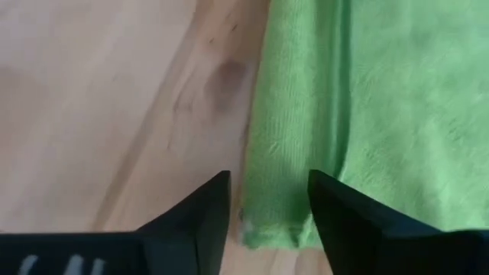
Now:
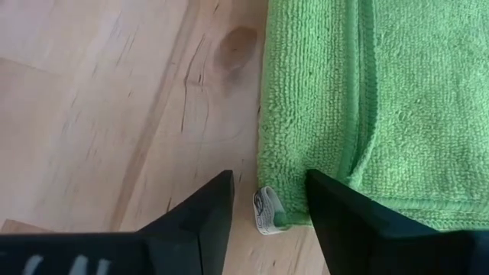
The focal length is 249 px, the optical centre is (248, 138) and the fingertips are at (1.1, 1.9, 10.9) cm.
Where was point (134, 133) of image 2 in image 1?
[125, 145]
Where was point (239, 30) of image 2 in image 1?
[230, 64]
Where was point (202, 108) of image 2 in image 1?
[189, 131]
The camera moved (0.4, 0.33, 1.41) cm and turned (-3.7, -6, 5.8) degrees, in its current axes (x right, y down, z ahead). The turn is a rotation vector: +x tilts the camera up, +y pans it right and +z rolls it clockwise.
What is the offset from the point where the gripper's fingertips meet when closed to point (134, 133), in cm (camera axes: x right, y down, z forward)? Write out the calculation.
In image 1: (125, 145)
Lens distortion: small
Without the rotation = (125, 145) rotated by (3.7, 6, -5.8) degrees = (157, 140)
Disparity in x = 157 - 134 = 23 px
Pixels from centre = 157 - 248 = -91 px
Depth = (focal length × move right - pixels from centre × move ahead) / disparity = (249 × 0.4 - (-91) × 1.41) / 23 = (99.6 - (-128.31)) / 23 = 227.91 / 23 = 9.9 cm
Right of the camera = (x - centre x) × depth / focal length = (134 - 248) × 9.9 / 249 = -4.5 cm
Down from the camera = (y - centre y) × depth / focal length = (133 - 138) × 9.9 / 249 = -0.2 cm
Offset = (right, down, depth) - fingertips = (-4.5, -0.2, 9.9) - (1.1, 1.9, 10.9) = (-5.6, -2.1, -1.0) cm
If I closed now, would that point be between the fingertips? no
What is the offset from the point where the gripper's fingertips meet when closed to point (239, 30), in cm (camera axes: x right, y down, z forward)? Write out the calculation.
In image 1: (230, 64)
Lens distortion: small
Without the rotation = (230, 64) rotated by (3.7, 6, -5.8) degrees = (248, 47)
Disparity in y = 47 - 30 = 17 px
Pixels from centre = 47 - 138 = -91 px
Depth = (focal length × move down - pixels from centre × move ahead) / disparity = (249 × 0.33 - (-91) × 1.41) / 17 = (82.17 - (-128.31)) / 17 = 210.48 / 17 = 12.4 cm
Right of the camera = (x - centre x) × depth / focal length = (239 - 248) × 12.4 / 249 = -0.4 cm
Down from the camera = (y - centre y) × depth / focal length = (30 - 138) × 12.4 / 249 = -5.4 cm
Offset = (right, down, depth) - fingertips = (-0.4, -5.4, 12.4) - (1.1, 1.9, 10.9) = (-1.5, -7.3, 1.5) cm
If I closed now, would that point be between the fingertips? no
